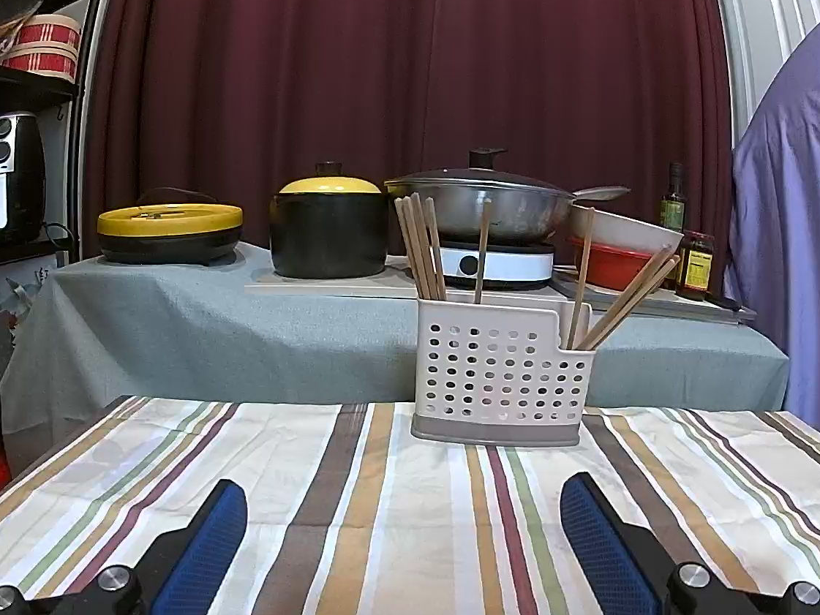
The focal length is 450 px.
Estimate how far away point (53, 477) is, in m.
0.328
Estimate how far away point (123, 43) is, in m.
0.808
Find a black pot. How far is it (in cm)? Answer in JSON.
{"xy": [329, 221], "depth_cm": 68.9}
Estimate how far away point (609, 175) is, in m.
1.002
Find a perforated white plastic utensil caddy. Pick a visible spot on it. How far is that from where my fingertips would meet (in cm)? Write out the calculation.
Where the fingertips would meet: pixel (401, 482), depth ≈ 13.1 cm
Perforated white plastic utensil caddy: pixel (496, 379), depth ≈ 44.1 cm
Ahead = object depth - fingertip depth = 44.1 - 13.1 = 31.0 cm
Right of the fingertips ≈ 9.4 cm
Down from the fingertips ≈ -2.1 cm
Distance = √(ahead² + right² + down²) = √(31.0² + 9.4² + (-2.1)²) = 32.5 cm
